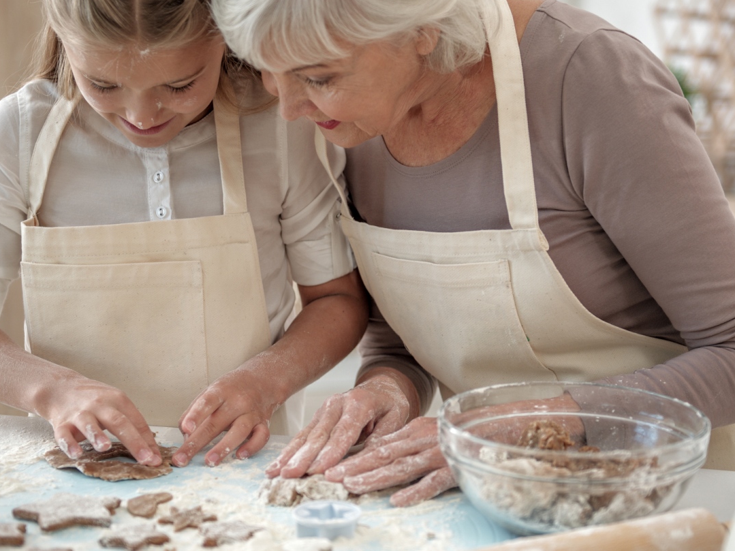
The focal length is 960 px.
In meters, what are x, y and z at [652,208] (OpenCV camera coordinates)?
(0.36, -0.09, 1.20)

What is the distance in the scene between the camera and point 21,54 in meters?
2.40

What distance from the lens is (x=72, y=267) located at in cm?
144

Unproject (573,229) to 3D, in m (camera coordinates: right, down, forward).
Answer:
(0.28, -0.06, 1.31)

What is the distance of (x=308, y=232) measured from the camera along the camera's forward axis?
1.54 metres

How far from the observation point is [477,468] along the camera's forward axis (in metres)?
0.97

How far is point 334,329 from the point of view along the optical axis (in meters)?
1.49

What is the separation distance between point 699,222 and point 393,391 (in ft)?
1.58

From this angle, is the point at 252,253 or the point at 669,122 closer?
the point at 669,122

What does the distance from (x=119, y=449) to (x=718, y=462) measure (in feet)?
2.77

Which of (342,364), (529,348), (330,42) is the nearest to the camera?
(330,42)

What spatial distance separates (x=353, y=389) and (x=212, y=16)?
53cm

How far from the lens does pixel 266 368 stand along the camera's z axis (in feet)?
4.59

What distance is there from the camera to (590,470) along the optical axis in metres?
0.98

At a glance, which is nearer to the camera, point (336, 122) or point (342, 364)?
point (336, 122)

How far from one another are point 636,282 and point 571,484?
485 millimetres

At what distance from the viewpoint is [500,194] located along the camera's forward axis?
132 centimetres

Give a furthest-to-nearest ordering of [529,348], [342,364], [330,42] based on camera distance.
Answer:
[342,364], [529,348], [330,42]

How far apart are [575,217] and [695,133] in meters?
0.19

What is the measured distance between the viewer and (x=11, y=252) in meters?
1.48

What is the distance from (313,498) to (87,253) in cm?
57

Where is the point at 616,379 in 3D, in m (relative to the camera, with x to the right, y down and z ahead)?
(0.32, 0.13, 1.23)

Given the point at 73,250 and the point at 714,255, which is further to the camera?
the point at 73,250
